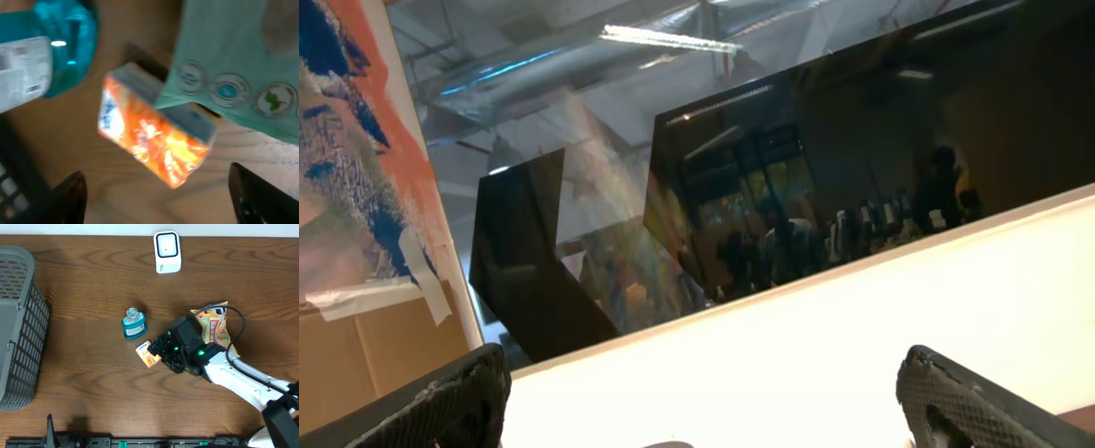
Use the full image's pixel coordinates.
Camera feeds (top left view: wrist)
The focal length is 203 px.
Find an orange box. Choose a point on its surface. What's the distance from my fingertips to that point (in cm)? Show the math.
Where the fingertips would meet: at (151, 185), depth ≈ 9.5 cm
Orange box: at (156, 130), depth ≈ 11.5 cm
Forward = object depth - fingertip depth = 11.5 - 9.5 = 2.0 cm
Right of the fingertips ≈ 0.3 cm
Down from the fingertips ≈ -2.4 cm
Total distance = √(forward² + right² + down²) = √(2.0² + 0.3² + (-2.4)²) = 3.1 cm
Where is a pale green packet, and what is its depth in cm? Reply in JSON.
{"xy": [253, 62], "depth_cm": 6.6}
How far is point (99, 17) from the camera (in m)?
0.14
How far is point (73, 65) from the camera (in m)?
0.14
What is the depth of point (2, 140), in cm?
34.7
